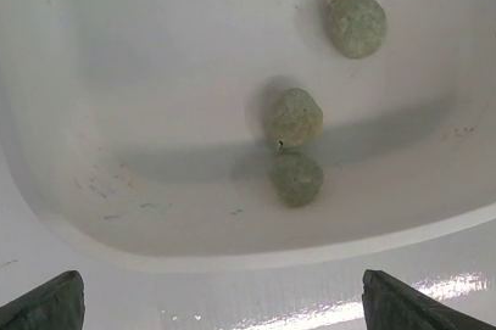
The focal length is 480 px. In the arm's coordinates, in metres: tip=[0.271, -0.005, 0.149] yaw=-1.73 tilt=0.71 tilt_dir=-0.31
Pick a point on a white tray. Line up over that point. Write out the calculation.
White tray: at (137, 51)
Spot straight below the gripper: (203, 236)
Error right in the image ≈ -0.030 m
Error up in the image ≈ 0.093 m
Image right, in the arm's axes = (cos(yaw), sin(yaw)) = (cos(-1.73), sin(-1.73)) = (-0.159, -0.987)
Image up, in the arm's axes = (-sin(yaw), cos(yaw)) = (0.987, -0.159)
Move = error right · image right + error up · image up = -0.030 · (-0.159, -0.987) + 0.093 · (0.987, -0.159) = (0.097, 0.015) m
Goal = tip + move = (0.271, -0.005) + (0.097, 0.015) = (0.368, 0.010) m
Length of the move = √(0.097² + 0.015²) = 0.098 m
Lined up before moving (within 0.02 m)? 0.098 ≥ 0.02, so no
